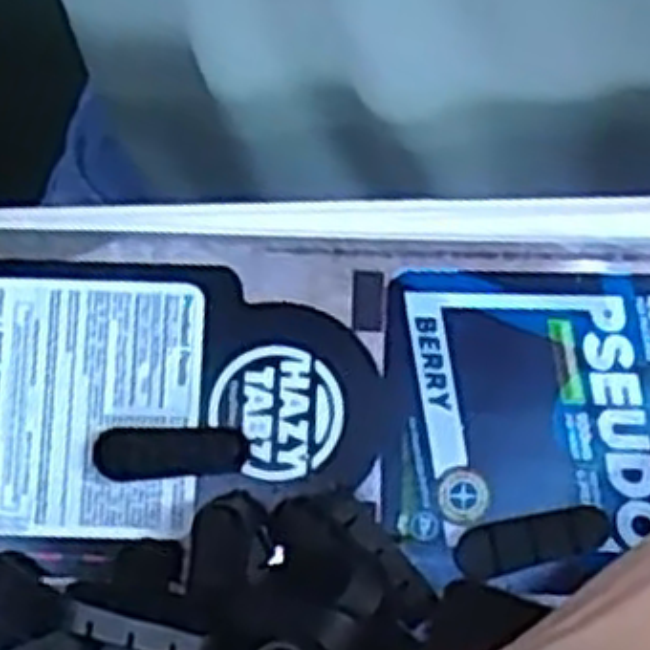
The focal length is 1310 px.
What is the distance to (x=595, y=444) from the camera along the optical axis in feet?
1.373

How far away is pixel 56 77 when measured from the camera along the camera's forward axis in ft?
3.323

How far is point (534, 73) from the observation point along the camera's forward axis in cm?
43.6

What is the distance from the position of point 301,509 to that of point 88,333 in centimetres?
9.3

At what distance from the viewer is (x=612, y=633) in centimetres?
27.0

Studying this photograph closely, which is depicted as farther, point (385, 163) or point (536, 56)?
point (385, 163)

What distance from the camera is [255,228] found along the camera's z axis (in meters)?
0.443

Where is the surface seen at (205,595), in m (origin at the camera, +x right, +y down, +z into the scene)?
(-0.035, 0.081, 0.392)

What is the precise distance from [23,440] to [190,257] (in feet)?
0.264

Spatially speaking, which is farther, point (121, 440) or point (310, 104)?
point (310, 104)

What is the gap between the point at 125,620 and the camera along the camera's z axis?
37.7cm

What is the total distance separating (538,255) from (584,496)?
0.264 ft

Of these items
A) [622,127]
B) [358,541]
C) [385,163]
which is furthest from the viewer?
[385,163]

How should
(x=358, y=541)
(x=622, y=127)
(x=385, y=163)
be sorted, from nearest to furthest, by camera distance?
(x=358, y=541)
(x=622, y=127)
(x=385, y=163)

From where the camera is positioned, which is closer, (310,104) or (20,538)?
(20,538)

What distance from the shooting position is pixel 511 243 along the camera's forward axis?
433 mm

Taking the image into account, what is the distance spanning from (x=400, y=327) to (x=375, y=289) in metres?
0.015

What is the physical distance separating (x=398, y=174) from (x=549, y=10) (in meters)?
0.120

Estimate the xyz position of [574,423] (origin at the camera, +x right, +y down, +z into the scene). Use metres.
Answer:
(0.081, 0.032, 0.420)

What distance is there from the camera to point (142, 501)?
0.424 metres

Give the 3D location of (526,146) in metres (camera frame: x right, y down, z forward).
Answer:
(0.074, -0.066, 0.482)

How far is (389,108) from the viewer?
1.547 ft
